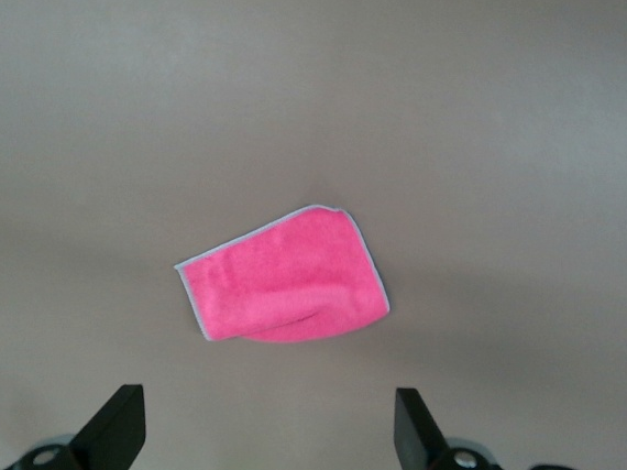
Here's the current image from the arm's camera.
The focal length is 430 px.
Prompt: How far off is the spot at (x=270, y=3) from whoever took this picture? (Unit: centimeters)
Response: 48.4 cm

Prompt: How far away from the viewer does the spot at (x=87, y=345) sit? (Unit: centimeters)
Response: 57.6 cm

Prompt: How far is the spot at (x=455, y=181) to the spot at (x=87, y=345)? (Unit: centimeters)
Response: 53.4 cm

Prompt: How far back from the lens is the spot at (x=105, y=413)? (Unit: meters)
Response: 0.125 m

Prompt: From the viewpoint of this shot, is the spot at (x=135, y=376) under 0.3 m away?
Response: no

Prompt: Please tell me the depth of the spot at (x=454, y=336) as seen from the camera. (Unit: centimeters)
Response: 55.6 cm

